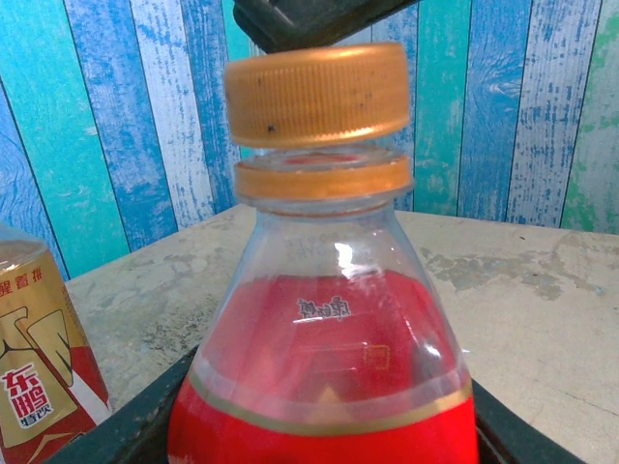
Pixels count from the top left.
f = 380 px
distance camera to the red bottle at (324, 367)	6.3 cm.
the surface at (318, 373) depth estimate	6.3 cm.
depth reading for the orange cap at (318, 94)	5.9 cm.
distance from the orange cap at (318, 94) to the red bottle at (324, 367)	4.5 cm.
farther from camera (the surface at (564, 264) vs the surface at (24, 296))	The surface at (564, 264).
